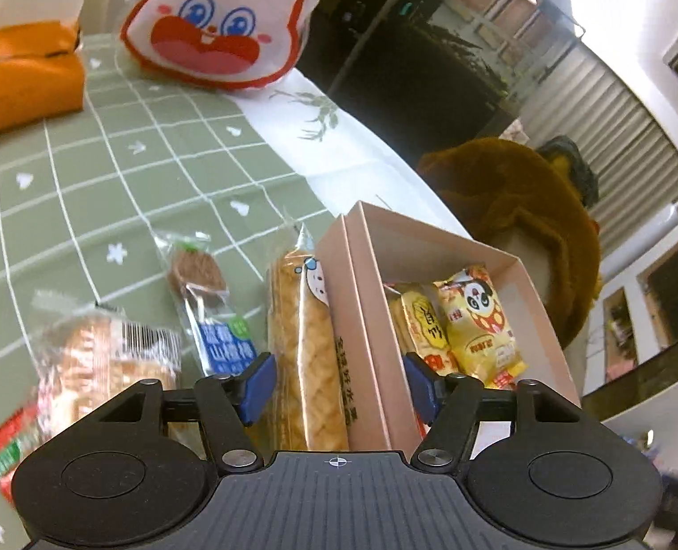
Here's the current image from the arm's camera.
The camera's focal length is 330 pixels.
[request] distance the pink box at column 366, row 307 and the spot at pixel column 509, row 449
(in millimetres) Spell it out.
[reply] One hundred ten millimetres
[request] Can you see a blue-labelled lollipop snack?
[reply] Yes
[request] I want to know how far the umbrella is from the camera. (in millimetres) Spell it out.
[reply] Not in the image
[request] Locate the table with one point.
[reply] column 113, row 165
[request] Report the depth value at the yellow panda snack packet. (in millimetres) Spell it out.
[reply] Two hundred thirty millimetres
